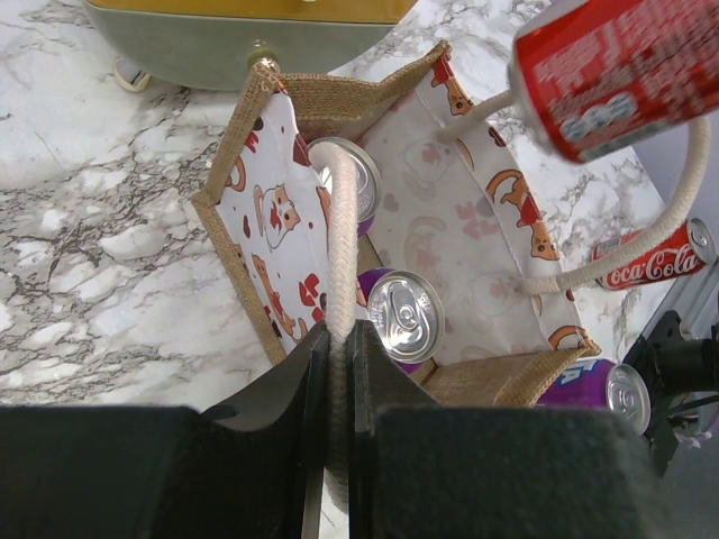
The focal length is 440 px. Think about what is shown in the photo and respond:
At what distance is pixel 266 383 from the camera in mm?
90

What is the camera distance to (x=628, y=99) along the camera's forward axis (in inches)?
6.02

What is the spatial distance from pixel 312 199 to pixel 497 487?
182 mm

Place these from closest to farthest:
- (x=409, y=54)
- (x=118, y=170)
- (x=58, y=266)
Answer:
(x=58, y=266), (x=118, y=170), (x=409, y=54)

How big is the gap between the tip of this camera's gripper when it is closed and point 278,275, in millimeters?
120

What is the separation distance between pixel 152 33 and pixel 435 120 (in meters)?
0.178

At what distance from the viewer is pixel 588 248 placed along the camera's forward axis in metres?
0.563

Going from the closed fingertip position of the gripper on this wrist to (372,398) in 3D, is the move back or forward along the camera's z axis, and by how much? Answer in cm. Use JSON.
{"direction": "back", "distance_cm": 6.8}

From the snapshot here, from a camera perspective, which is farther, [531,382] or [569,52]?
[531,382]

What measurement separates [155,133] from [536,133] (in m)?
0.271

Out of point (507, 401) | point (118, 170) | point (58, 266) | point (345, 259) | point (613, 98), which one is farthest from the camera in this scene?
point (118, 170)

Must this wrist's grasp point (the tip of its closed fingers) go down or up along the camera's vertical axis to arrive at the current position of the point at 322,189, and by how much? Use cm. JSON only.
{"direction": "up", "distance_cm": 5.6}

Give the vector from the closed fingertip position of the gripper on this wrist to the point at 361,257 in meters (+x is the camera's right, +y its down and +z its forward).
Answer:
(0.005, -0.034, 0.232)

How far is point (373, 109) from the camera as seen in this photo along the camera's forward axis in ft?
0.873

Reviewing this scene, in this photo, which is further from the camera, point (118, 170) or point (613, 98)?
point (118, 170)

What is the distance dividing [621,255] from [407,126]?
15.9cm

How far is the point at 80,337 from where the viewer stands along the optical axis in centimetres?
26.6

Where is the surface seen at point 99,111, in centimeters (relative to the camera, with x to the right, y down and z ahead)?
(-18.5, -11.5, 30.5)

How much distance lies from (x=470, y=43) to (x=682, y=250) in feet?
1.139

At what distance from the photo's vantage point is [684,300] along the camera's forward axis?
2.146 ft

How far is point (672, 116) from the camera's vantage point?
153mm

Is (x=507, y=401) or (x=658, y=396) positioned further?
(x=658, y=396)

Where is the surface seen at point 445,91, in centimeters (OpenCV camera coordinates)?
(5.0, -11.3, 27.0)

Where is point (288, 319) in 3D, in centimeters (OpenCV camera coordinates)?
(-4.6, 2.6, 26.6)

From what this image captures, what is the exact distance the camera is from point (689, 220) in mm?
467

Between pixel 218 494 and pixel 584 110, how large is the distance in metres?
0.174

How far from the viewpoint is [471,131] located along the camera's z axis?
0.279 metres
